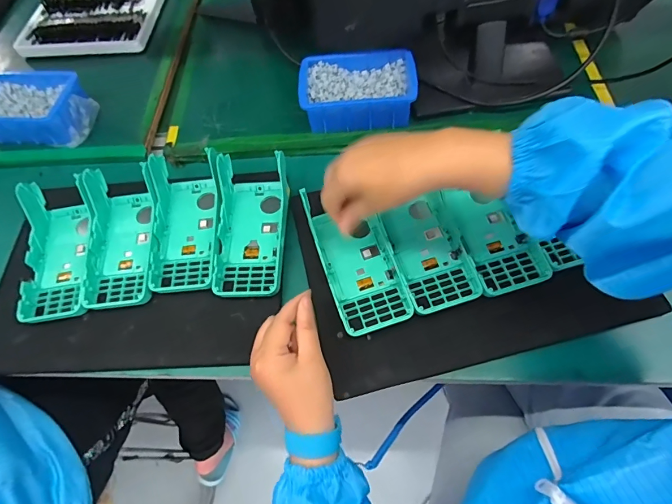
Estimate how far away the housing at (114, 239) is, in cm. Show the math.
Edges: (99, 169), (108, 308)
Real span ~ 16.7 cm
Span in the image = sqrt((108 - 99)**2 + (308 - 169)**2) = 139 px
Focal length ~ 390 px
Distance = focal length * real span / span in the image = 390 * 16.7 / 139 = 46.9 cm
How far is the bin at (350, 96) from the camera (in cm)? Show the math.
Edges: (297, 95), (417, 85)
Real span ~ 16.2 cm
Span in the image = sqrt((417 - 297)**2 + (95 - 85)**2) = 120 px
Distance = focal length * real span / span in the image = 390 * 16.2 / 120 = 52.6 cm
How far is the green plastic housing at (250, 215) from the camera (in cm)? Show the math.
Edges: (276, 151), (272, 296)
Real span ~ 16.7 cm
Span in the image = sqrt((276 - 272)**2 + (296 - 151)**2) = 145 px
Distance = focal length * real span / span in the image = 390 * 16.7 / 145 = 44.9 cm
